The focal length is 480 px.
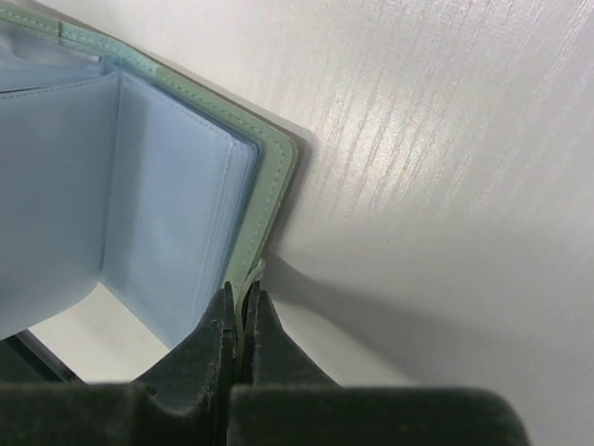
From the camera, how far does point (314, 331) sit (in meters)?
0.159

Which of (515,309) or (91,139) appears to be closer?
(515,309)

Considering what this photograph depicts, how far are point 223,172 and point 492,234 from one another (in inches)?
2.89

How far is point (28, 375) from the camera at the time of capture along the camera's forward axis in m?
0.297

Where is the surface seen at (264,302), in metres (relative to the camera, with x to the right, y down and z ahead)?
(-0.009, 0.022, 0.131)

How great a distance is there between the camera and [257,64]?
0.457ft

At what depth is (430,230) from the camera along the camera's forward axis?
12.8 centimetres

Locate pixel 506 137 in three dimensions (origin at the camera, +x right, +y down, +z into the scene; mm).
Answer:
(48, -19, 112)

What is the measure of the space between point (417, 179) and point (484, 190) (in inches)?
0.64

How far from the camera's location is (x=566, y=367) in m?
0.121

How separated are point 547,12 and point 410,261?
0.066 meters

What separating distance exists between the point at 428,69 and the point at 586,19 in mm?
32

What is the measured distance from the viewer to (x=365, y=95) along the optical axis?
12.6 cm

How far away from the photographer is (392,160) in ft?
0.419

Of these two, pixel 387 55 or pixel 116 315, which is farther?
pixel 116 315

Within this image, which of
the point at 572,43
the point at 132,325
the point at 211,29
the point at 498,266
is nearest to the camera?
the point at 572,43

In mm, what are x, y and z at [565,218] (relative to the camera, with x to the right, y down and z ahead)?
(61, -1, 111)

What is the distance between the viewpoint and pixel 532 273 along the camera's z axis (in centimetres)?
11.8

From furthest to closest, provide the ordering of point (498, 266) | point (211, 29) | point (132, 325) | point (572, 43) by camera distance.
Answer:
point (132, 325)
point (211, 29)
point (498, 266)
point (572, 43)

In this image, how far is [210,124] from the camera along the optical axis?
136 mm

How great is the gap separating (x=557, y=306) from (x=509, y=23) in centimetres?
6.6

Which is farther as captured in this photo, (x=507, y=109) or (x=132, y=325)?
(x=132, y=325)

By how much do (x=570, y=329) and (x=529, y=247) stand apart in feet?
0.073
